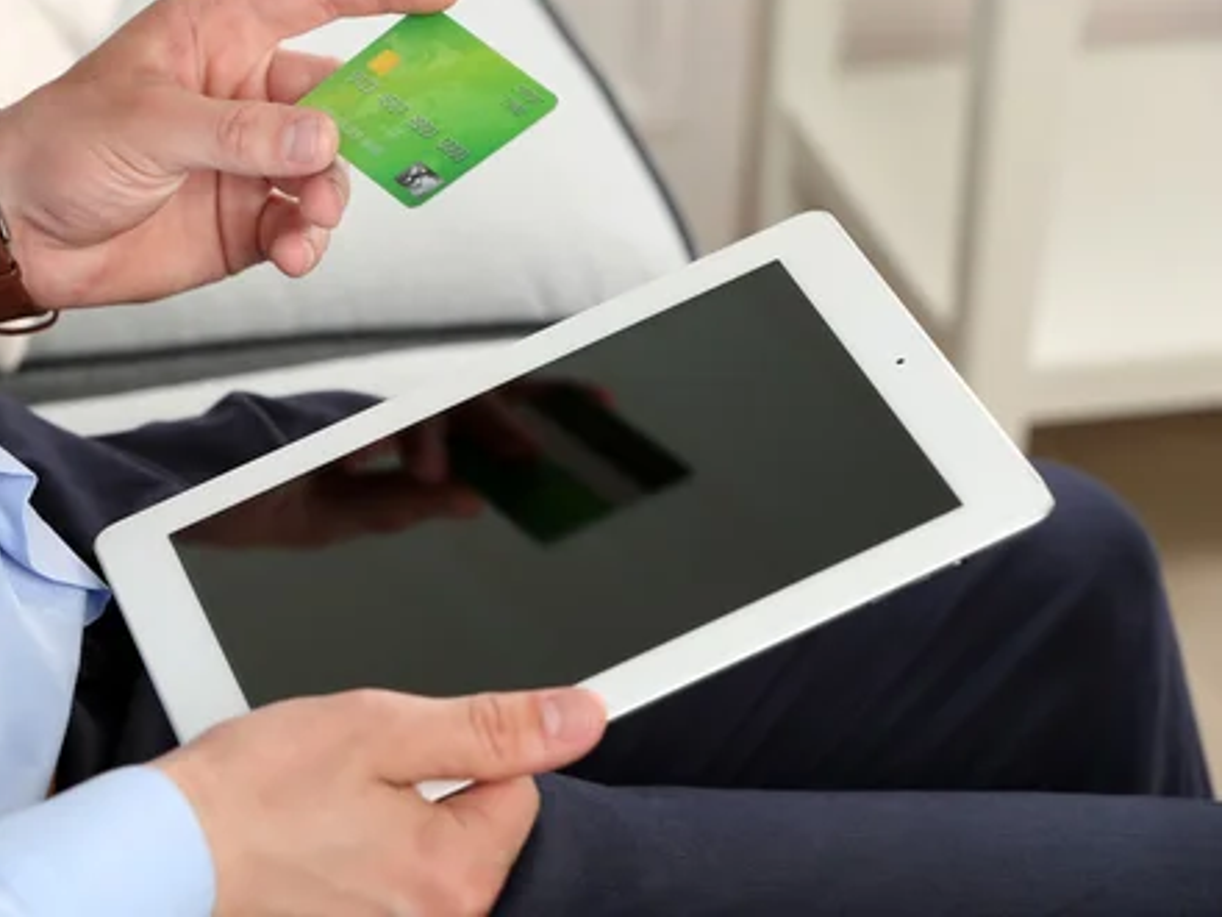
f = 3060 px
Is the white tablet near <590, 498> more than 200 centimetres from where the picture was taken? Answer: No.
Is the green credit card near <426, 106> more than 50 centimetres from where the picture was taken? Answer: Yes.
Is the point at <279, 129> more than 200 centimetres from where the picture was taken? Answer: No.
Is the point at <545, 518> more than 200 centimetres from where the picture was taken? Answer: No.
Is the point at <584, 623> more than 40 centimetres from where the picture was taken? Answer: Yes.
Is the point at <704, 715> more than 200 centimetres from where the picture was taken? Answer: No.
